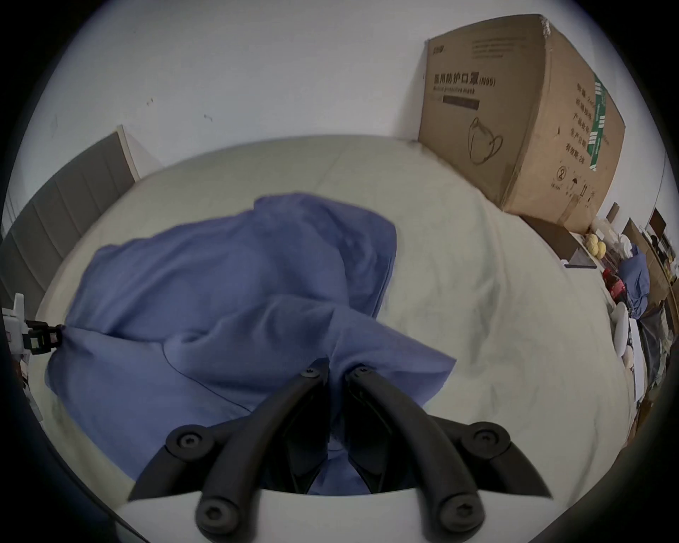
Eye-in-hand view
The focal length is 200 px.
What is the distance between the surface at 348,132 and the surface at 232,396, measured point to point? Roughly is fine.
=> Somewhere around 91 centimetres.
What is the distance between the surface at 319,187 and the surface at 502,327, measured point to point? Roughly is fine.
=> Somewhere around 34 centimetres.
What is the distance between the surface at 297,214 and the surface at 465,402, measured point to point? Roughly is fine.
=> Somewhere around 24 centimetres.
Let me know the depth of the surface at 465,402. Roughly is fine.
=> I'd say 12 centimetres.
